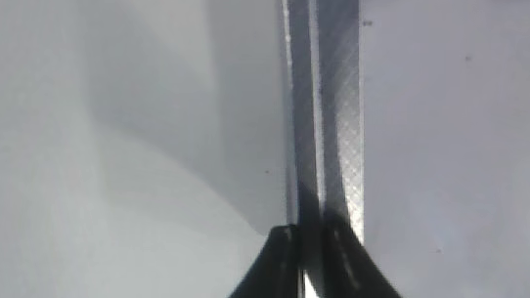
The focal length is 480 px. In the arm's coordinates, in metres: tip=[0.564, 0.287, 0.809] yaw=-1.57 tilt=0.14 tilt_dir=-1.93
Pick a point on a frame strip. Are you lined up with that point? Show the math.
Frame strip: at (328, 64)
Spot straight below the gripper: (304, 226)
Offset right in the picture ~ 0.007 m
Offset up in the picture ~ 0.044 m
Picture right, in the arm's axes = (cos(yaw), sin(yaw)) = (cos(-1.57), sin(-1.57)) = (0.001, -1.000)
Picture up, in the arm's axes = (-sin(yaw), cos(yaw)) = (1.000, 0.001)
Move = offset right * picture right + offset up * picture up = 0.007 * (0.001, -1.000) + 0.044 * (1.000, 0.001) = (0.044, -0.007) m
New position = tip + move = (0.564, 0.287) + (0.044, -0.007) = (0.608, 0.280) m
Distance to move = sqrt(0.044**2 + (-0.007)**2) = 0.045 m
Lined up (within 0.02 m)? 0.045 >= 0.02, so no
